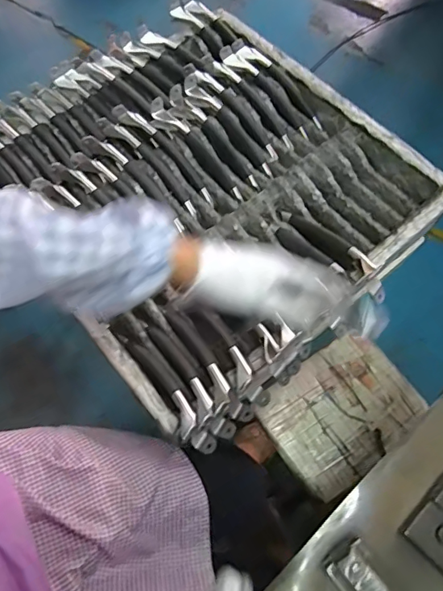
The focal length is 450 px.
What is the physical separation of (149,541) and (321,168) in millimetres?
585

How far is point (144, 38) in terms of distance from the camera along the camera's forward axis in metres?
0.772

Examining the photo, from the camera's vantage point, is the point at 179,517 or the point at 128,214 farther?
the point at 179,517

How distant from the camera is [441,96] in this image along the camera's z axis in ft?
5.755

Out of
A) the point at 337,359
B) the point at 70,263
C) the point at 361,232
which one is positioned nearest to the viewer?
the point at 70,263

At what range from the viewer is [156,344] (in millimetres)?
610

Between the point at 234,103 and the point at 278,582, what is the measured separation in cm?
67.7

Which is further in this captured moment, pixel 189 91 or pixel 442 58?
pixel 442 58

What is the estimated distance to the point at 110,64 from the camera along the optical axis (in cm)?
74.6

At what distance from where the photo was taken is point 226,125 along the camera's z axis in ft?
2.458

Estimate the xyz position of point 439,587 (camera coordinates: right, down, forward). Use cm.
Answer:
(19.3, 26.1, 42.7)

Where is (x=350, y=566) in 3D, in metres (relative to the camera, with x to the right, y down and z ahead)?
(0.107, 0.227, 0.395)

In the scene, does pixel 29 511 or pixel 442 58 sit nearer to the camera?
pixel 29 511

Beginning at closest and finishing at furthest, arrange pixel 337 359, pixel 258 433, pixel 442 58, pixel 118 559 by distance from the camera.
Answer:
pixel 118 559, pixel 337 359, pixel 258 433, pixel 442 58

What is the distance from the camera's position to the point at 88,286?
0.423 m

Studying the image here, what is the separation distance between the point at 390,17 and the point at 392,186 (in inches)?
62.49

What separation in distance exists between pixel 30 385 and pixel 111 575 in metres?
0.885

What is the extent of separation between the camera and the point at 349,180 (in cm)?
73.1

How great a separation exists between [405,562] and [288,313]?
256mm

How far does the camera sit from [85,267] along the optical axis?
38.7 cm

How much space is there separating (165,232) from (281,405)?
0.577 m

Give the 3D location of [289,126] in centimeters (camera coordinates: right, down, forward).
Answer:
(11.3, -28.7, 77.9)

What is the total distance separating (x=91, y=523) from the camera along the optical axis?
504 mm
